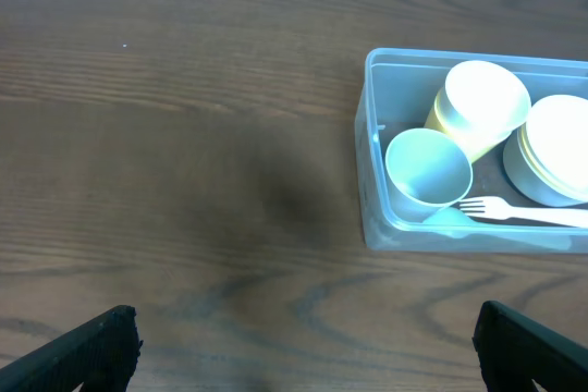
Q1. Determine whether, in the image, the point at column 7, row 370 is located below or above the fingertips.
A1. below

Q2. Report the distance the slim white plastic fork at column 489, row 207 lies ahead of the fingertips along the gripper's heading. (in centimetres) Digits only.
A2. 25.9

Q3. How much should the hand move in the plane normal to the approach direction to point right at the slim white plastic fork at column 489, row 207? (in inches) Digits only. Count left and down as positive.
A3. [-7.9, 4.0]

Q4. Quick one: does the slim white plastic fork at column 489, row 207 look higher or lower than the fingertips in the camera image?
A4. higher

